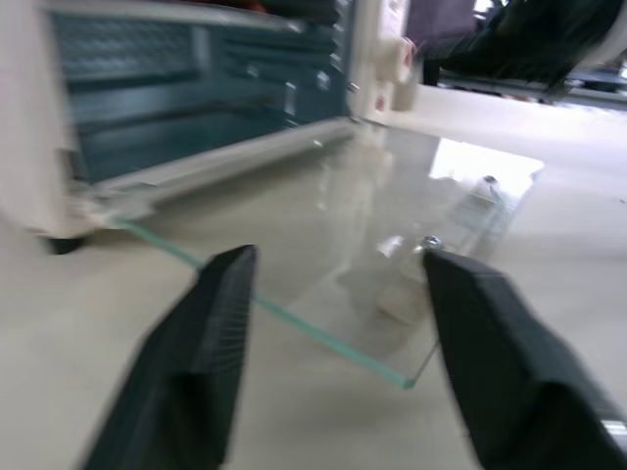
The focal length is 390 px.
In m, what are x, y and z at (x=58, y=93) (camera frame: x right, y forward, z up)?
(-0.114, 0.171, 0.064)

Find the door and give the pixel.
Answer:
[392, 245]

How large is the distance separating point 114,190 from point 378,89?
0.964 feet

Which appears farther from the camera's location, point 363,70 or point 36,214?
point 363,70

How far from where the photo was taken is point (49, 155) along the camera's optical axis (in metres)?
0.180

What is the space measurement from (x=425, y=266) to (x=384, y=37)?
31.6 centimetres

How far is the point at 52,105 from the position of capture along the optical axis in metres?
0.170

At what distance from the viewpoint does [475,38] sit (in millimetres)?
219

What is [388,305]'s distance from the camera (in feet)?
0.628

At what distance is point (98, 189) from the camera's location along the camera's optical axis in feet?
0.615

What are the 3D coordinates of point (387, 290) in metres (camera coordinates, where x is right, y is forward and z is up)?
(0.039, 0.204, -0.028)

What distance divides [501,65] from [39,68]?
23.0cm

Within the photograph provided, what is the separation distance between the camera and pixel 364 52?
1.192 feet

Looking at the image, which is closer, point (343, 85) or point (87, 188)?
point (87, 188)

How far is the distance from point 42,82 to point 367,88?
29.2cm

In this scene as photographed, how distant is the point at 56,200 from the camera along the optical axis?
190mm

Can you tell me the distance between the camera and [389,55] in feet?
1.181
